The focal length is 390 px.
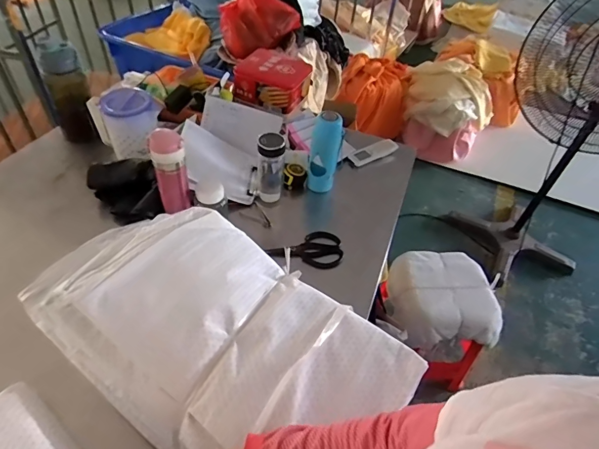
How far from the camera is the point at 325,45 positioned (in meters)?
1.697

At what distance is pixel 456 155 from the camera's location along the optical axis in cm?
243.9

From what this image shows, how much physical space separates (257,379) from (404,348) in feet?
0.721

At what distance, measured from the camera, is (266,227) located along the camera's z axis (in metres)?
0.935

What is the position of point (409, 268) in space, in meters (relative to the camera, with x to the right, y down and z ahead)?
(0.369, 0.147, 1.312)

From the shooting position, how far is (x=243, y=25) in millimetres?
1383

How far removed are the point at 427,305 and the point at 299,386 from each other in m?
0.815

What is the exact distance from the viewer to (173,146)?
0.784 meters

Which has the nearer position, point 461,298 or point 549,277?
point 461,298

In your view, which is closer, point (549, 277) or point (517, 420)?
point (517, 420)

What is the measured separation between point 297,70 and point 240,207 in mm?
470

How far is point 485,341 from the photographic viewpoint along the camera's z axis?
4.015 ft

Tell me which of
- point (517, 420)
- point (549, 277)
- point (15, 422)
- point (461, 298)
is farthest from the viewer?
point (549, 277)

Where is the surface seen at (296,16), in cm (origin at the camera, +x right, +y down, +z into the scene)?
(-1.2, -74.0, 139.0)

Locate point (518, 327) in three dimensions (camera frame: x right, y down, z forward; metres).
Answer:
(0.990, 0.468, 1.770)

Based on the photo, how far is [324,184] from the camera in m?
1.029

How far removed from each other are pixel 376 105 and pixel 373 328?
188.3cm

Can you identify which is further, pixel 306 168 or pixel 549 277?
pixel 549 277

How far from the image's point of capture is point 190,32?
5.224 ft

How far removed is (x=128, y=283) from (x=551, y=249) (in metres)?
2.116

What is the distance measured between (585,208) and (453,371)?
154.9cm

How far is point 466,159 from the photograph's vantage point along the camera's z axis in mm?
2498

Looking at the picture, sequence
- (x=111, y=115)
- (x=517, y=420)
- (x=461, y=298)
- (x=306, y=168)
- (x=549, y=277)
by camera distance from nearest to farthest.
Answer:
(x=517, y=420) < (x=111, y=115) < (x=306, y=168) < (x=461, y=298) < (x=549, y=277)
